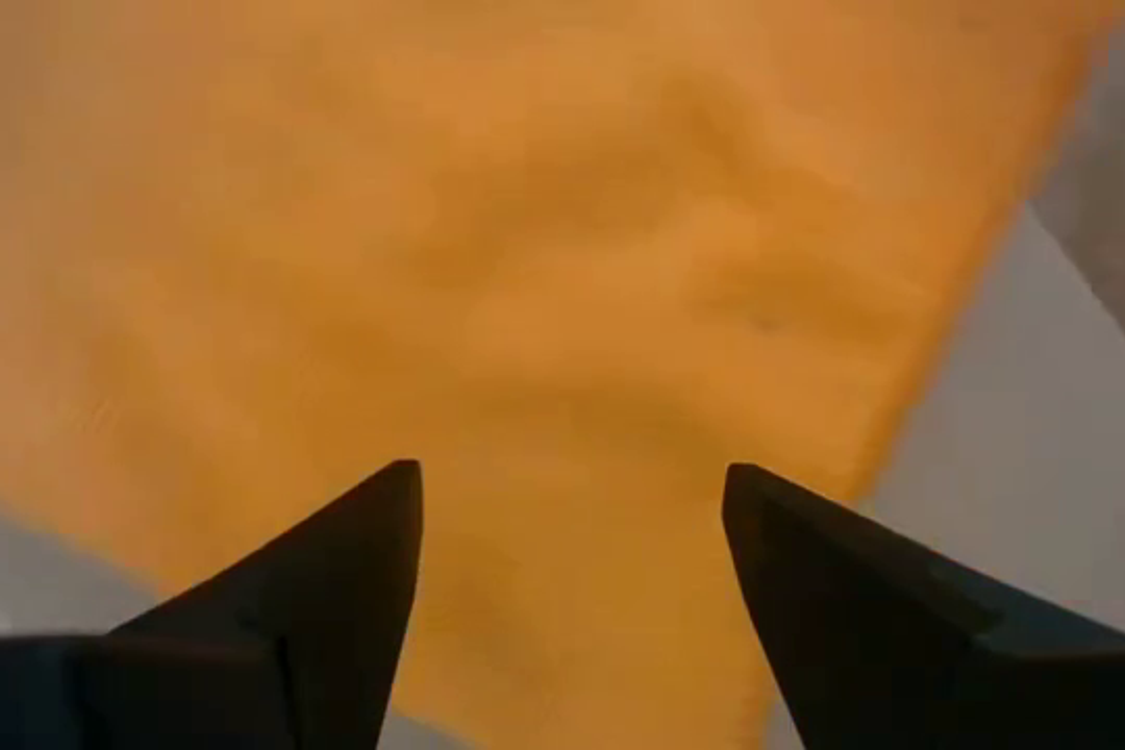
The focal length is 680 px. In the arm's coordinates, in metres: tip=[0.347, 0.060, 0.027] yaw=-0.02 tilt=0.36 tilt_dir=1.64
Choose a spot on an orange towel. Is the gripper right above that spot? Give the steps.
Orange towel: at (555, 246)
Going straight down, the gripper lands at: (582, 461)
Gap right in the image ≈ -0.007 m
Gap up in the image ≈ 0.047 m
Image right, in the arm's axes = (cos(yaw), sin(yaw)) = (cos(-0.02), sin(-0.02)) = (1.000, -0.020)
Image up, in the arm's axes = (-sin(yaw), cos(yaw)) = (0.020, 1.000)
Move = gap right × image right + gap up × image up = -0.007 × (1.000, -0.020) + 0.047 × (0.020, 1.000) = (-0.006, 0.047) m
Target = tip + move = (0.347, 0.060) + (-0.006, 0.047) = (0.341, 0.107) m
Length of the move = √((-0.006)² + 0.047²) = 0.047 m
Lined up (within 0.02 m)? 0.047 ≥ 0.02, so no
